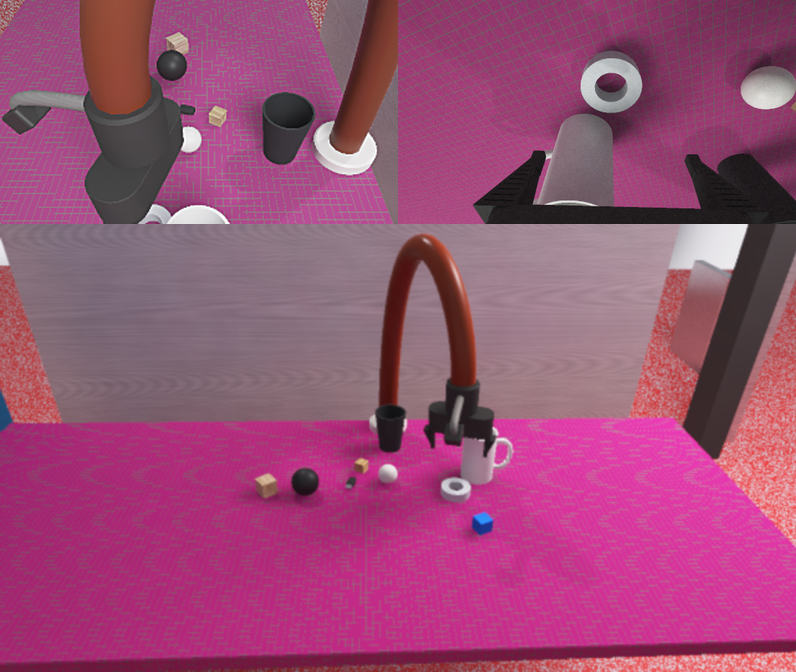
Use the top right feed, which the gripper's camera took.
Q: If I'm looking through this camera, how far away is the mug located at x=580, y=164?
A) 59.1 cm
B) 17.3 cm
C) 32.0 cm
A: B) 17.3 cm
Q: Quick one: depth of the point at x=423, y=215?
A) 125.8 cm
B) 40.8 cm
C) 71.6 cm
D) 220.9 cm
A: B) 40.8 cm
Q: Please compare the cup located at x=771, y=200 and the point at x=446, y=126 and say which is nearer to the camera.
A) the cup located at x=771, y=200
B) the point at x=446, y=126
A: A) the cup located at x=771, y=200
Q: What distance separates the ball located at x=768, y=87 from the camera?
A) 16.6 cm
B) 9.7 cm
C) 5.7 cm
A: A) 16.6 cm
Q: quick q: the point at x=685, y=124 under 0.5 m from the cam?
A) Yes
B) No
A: A) Yes
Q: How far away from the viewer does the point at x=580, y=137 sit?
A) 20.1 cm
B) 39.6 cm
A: A) 20.1 cm
